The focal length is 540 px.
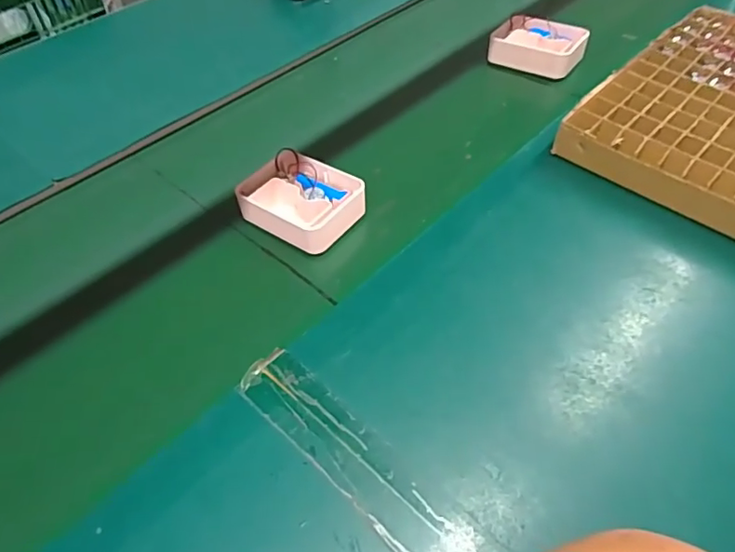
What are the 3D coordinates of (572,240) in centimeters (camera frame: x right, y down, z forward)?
(22.1, -3.9, 59.4)

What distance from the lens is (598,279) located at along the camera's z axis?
563 millimetres

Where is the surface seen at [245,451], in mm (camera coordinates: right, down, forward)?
(-100, 142, 440)

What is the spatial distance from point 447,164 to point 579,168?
15.6cm

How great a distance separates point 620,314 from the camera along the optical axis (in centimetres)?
53.3

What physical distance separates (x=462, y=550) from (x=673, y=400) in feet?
0.739

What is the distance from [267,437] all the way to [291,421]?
0.076 ft

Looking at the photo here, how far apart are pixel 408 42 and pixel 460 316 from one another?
81.2cm

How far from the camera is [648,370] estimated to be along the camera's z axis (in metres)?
0.489

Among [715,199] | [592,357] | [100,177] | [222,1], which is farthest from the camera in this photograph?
[222,1]

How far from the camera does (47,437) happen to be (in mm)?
455

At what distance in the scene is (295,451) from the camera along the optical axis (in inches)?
17.23

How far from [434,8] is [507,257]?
0.803m

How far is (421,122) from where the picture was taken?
2.470 ft

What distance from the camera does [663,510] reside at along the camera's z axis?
417mm

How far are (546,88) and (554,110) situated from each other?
0.198ft

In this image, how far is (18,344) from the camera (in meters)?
0.515

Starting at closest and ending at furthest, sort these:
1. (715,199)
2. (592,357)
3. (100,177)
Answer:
(592,357) < (715,199) < (100,177)

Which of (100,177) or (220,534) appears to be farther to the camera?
(100,177)

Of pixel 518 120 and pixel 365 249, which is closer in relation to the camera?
pixel 365 249

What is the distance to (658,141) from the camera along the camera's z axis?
61.9cm

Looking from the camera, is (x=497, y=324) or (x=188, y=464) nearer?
(x=188, y=464)

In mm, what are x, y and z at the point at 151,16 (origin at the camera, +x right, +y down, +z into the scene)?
(-461, -553, 1115)
